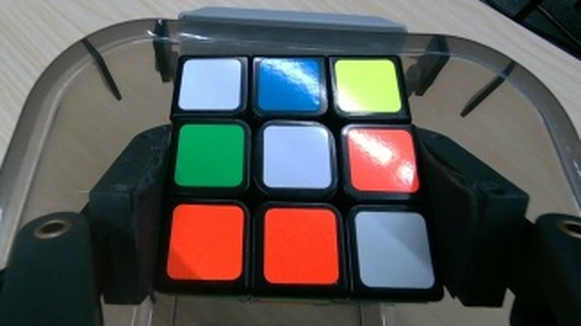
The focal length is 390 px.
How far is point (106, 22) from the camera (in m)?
0.286
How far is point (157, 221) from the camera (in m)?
0.080
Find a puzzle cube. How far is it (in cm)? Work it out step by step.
Pixel: (298, 171)
Edges: (298, 56), (298, 296)
Apparent span = 296 - 56 = 240 px
True span: about 5.8 cm
Distance from the camera = focal length * true span / apparent span = 390 * 5.8 / 240 = 9.4 cm
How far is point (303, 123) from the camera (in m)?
0.093
